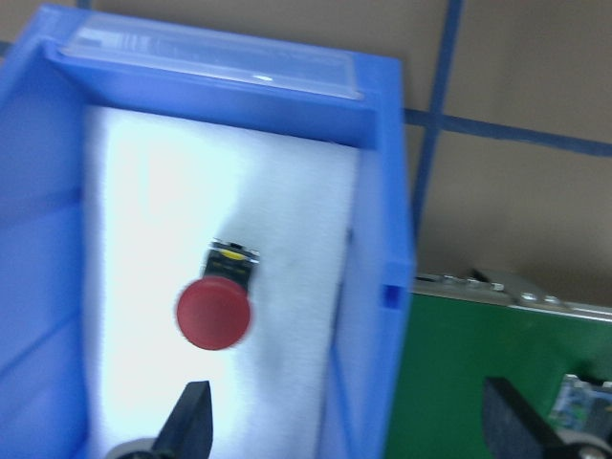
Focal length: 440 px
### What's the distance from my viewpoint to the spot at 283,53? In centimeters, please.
24.9 cm, roughly.

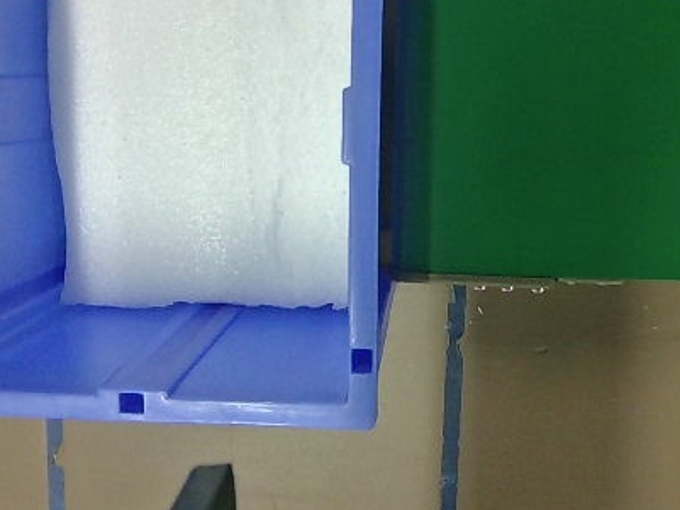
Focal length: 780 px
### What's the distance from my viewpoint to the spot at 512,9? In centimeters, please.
34.2 cm, roughly.

